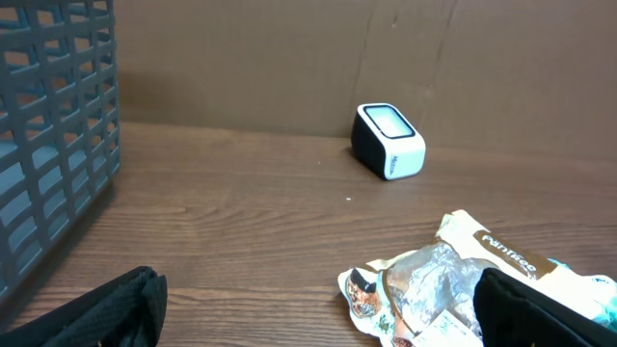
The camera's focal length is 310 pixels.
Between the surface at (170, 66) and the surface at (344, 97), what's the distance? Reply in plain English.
The distance of the surface at (170, 66) from the surface at (344, 97) is about 0.33 meters.
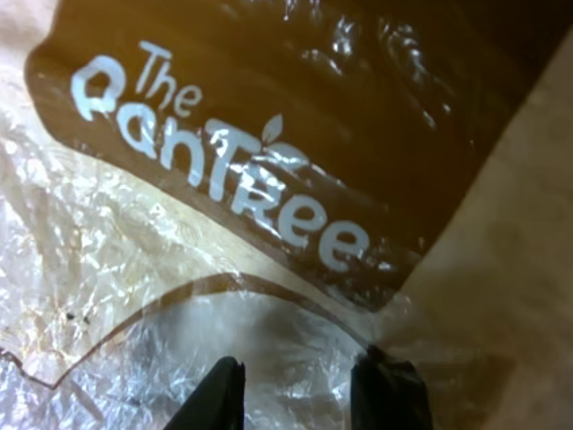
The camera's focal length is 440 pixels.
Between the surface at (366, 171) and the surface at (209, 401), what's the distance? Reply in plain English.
The distance of the surface at (366, 171) from the surface at (209, 401) is about 0.05 meters.
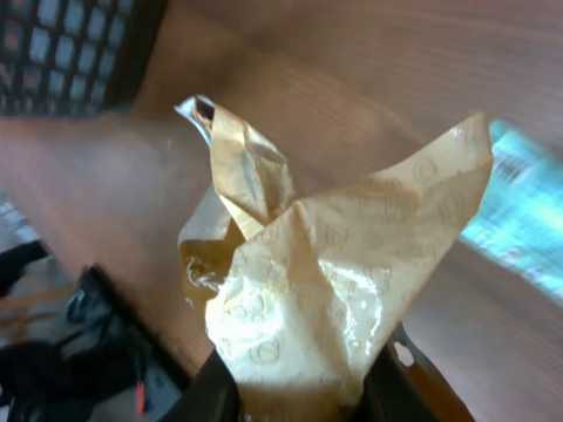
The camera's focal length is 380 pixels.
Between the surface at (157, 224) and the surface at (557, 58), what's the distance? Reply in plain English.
The distance of the surface at (157, 224) from the surface at (557, 58) is about 0.44 meters.
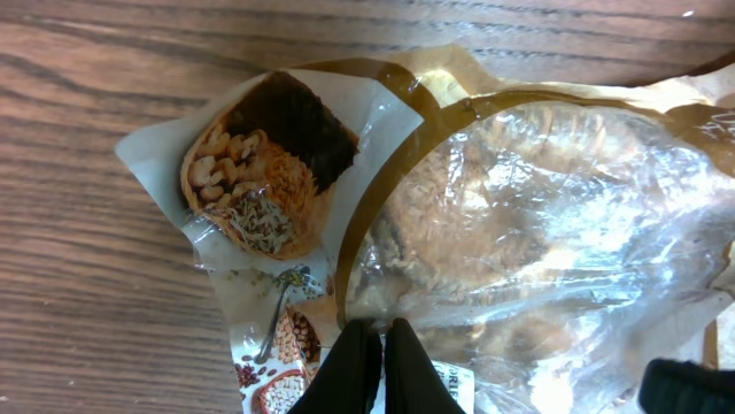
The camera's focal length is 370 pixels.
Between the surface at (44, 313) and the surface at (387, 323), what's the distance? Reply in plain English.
The distance of the surface at (44, 313) from the surface at (387, 323) is about 0.11 meters.
